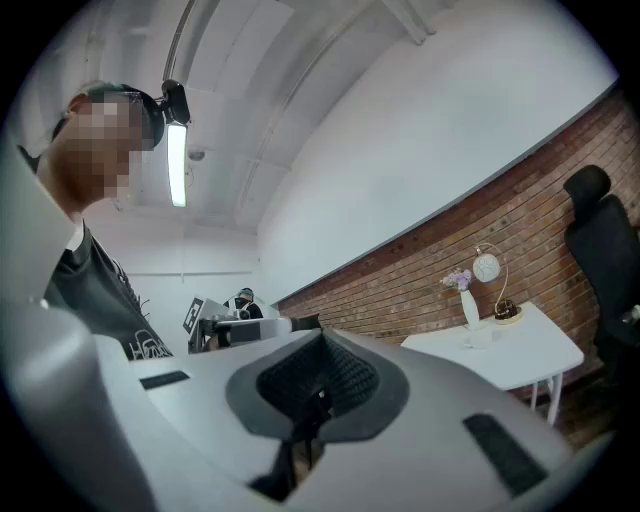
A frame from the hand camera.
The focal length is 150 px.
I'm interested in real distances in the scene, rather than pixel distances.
- The spot at pixel <297, 250> from the spot at pixel <283, 227>, distance? No need to be exact.
- Roughly 0.5 metres.
- Is the distance from the camera to the spot at pixel <325, 213> smaller than the distance from the camera to the spot at pixel <304, 135>?
- yes
- Say the depth of the spot at pixel <283, 227>. No need to be exact.
- It's about 2.1 metres away.
- I'd like the distance from the camera to the spot at pixel <215, 295>. No need to be exact.
- Close to 2.3 metres.
- Find the depth of the spot at pixel <227, 240>. No need to be exact.
- It's about 2.8 metres away.
- I'm trying to figure out if the spot at pixel <412, 267> or the spot at pixel <297, 250> is closer to the camera. Which?
- The spot at pixel <412, 267> is nearer.
